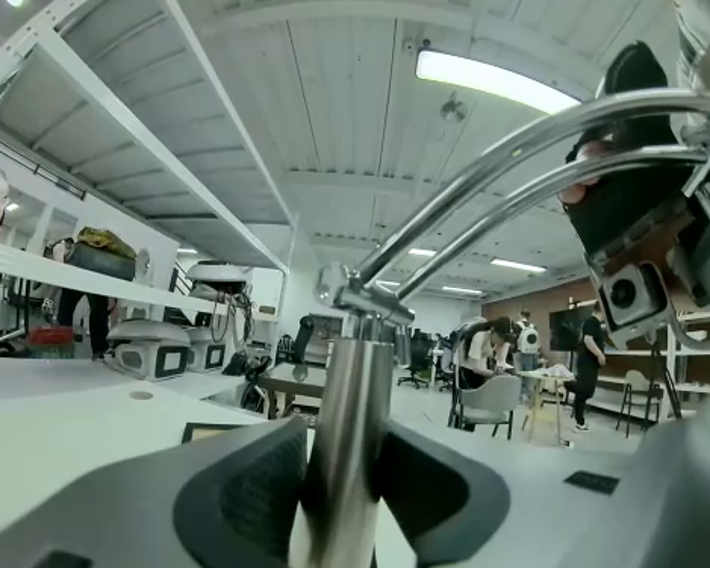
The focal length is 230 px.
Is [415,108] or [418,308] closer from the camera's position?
[415,108]

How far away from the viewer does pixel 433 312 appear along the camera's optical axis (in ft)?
16.903

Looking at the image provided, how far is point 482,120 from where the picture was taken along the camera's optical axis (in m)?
1.666

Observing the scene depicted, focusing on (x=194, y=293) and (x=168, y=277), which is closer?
(x=194, y=293)

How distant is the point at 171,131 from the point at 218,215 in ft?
1.930

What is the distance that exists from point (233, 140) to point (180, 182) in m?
0.490

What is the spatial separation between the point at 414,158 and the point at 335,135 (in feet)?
2.833

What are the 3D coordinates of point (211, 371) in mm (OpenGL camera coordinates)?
(-822, -499, -1106)

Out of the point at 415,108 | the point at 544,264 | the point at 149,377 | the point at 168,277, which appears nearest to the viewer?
the point at 149,377

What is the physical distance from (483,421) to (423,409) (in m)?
1.567

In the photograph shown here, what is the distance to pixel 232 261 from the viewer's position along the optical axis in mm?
1687

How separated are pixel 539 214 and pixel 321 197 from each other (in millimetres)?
3054

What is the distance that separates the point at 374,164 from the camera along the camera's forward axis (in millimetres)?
2481

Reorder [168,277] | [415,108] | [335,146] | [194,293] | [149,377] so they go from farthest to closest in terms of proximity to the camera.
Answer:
[168,277] > [335,146] > [415,108] > [194,293] > [149,377]

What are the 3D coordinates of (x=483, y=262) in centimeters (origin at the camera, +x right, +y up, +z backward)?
(257.3, 44.7, -430.4)

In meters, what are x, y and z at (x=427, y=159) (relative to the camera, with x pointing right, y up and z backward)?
(0.784, 1.329, -2.268)

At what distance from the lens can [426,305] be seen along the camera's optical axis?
517.9 cm

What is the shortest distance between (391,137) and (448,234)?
2332 millimetres

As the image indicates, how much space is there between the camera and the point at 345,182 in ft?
8.687

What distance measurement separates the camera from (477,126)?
1743 mm

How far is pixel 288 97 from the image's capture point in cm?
164.9

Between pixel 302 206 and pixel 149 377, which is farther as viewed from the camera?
pixel 302 206

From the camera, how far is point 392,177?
8.746 feet
